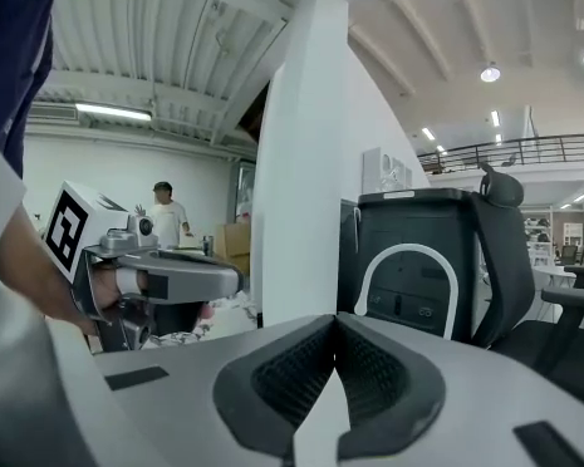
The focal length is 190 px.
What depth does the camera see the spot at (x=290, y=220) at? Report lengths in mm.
633 millimetres
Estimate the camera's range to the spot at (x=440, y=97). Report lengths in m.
3.820 metres
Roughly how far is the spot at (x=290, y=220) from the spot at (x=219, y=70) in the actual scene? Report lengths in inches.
92.6 inches
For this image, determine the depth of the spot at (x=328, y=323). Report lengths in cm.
10.2 centimetres
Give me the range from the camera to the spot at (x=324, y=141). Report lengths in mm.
682 millimetres
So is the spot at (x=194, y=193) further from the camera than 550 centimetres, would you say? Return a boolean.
False
